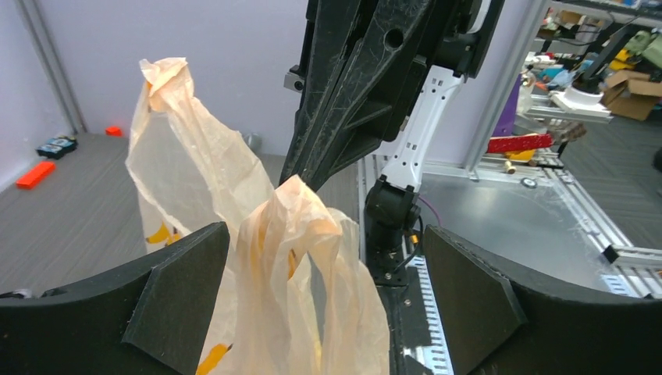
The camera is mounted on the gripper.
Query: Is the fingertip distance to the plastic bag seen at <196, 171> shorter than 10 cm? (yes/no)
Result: Yes.
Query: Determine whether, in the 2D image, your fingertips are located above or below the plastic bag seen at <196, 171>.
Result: Below.
